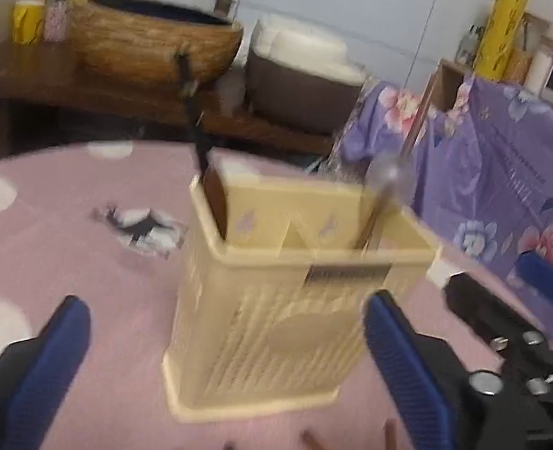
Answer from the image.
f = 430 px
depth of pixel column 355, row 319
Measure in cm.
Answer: 25.2 cm
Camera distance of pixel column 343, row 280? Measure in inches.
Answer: 8.8 in
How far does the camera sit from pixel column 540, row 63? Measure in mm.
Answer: 983 mm
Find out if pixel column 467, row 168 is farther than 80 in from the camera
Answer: nope
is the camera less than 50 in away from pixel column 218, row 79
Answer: yep
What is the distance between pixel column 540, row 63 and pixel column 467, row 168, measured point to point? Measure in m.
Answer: 0.423 m
